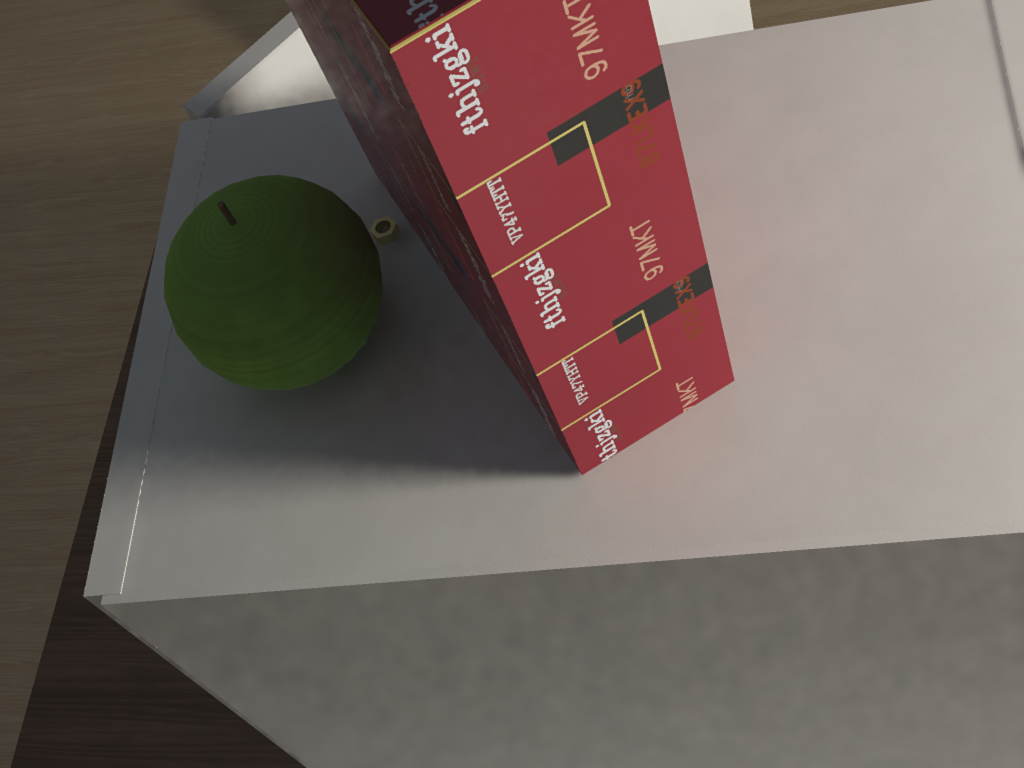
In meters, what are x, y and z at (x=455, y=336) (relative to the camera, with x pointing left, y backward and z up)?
(0.021, -0.509, 0.018)

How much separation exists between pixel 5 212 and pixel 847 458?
2508mm

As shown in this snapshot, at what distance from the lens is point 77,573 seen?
1288 mm

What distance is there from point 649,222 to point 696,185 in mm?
139

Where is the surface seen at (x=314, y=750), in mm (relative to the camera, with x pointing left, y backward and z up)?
(90, -629, -168)

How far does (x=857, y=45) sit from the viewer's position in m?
0.533

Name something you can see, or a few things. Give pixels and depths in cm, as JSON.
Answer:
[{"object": "nut", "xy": [383, 225], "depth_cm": 54.4}]

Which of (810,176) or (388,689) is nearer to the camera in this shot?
(810,176)

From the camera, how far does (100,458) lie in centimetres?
135.3

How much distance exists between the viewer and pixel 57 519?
7.391 feet

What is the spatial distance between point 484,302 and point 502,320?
2.3 centimetres

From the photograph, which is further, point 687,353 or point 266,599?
point 266,599

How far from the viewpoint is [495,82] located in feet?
1.052

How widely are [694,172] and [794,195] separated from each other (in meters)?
0.040

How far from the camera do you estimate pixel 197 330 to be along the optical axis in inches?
18.54

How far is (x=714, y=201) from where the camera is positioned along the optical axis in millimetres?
512

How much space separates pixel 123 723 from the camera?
119.4 cm

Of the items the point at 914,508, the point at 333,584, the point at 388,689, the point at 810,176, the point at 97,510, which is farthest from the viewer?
the point at 97,510
